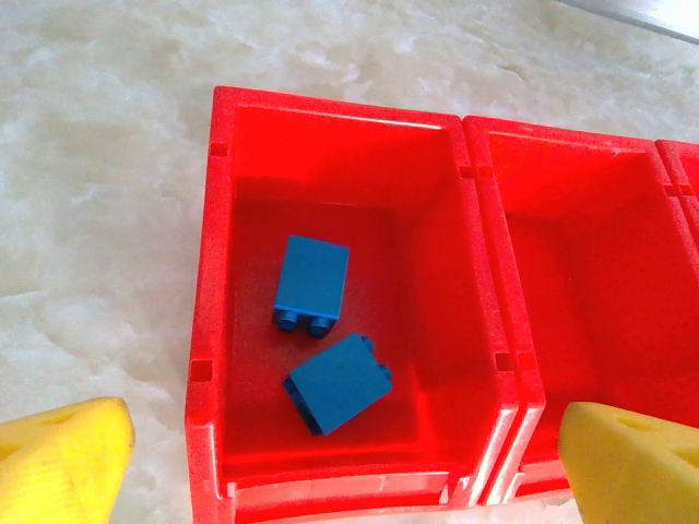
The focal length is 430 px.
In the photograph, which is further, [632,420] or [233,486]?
[233,486]

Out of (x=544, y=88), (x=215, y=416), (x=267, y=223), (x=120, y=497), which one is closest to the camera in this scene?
(x=215, y=416)

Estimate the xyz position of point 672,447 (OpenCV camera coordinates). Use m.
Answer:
(0.055, 0.030, 0.070)

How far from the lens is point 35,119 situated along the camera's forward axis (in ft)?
0.82

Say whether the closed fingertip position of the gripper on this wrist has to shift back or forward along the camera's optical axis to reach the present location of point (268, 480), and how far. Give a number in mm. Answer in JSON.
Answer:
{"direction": "forward", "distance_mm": 69}

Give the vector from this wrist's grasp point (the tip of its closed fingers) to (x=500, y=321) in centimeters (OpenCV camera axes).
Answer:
(6.3, -1.2, 8.0)

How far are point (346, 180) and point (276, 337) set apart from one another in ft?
0.32

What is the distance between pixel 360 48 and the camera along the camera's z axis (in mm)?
331

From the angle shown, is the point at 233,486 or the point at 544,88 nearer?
the point at 233,486

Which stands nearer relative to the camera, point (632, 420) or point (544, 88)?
point (632, 420)

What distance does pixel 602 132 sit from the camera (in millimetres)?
356

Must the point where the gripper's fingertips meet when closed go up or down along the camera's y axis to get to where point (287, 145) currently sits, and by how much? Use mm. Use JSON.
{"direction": "up", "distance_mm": 94}

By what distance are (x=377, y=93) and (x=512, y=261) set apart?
0.19 meters

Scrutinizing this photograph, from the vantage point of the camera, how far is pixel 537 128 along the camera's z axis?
0.739 ft

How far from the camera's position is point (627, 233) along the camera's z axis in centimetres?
23.6

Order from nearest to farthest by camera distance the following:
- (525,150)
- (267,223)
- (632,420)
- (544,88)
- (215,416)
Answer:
(632,420) → (215,416) → (525,150) → (267,223) → (544,88)

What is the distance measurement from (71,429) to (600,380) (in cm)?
27.0

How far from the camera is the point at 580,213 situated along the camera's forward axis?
0.876 ft

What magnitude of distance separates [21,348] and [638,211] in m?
0.32

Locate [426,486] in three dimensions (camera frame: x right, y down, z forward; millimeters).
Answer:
(36, 95, 184)

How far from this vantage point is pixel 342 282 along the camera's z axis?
214mm

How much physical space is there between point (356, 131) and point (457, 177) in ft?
0.17

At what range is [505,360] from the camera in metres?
0.17

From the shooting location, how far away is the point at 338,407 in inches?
7.57

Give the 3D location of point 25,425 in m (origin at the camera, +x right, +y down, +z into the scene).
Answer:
(-0.057, 0.029, 0.076)

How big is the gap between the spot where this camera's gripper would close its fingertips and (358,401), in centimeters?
10.6

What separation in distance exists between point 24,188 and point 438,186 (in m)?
0.22
